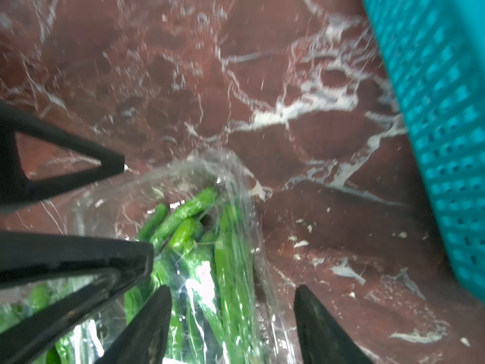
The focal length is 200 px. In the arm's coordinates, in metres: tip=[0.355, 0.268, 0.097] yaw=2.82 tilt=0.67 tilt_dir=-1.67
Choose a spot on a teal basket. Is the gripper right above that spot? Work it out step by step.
Teal basket: at (453, 46)
Spot straight below the gripper: (249, 261)
Gap right in the image ≈ 0.108 m
Gap up in the image ≈ 0.111 m
Image right, in the arm's axes = (cos(yaw), sin(yaw)) = (cos(2.82), sin(2.82)) = (-0.949, 0.316)
Image up, in the arm's axes = (-sin(yaw), cos(yaw)) = (-0.316, -0.949)
Move = gap right × image right + gap up × image up = 0.108 × (-0.949, 0.316) + 0.111 × (-0.316, -0.949) = (-0.138, -0.071) m
New position = tip + move = (0.355, 0.268) + (-0.138, -0.071) = (0.217, 0.197) m
Length of the move = √((-0.138)² + (-0.071)²) = 0.155 m
Lined up (within 0.02 m)? 0.155 ≥ 0.02, so no
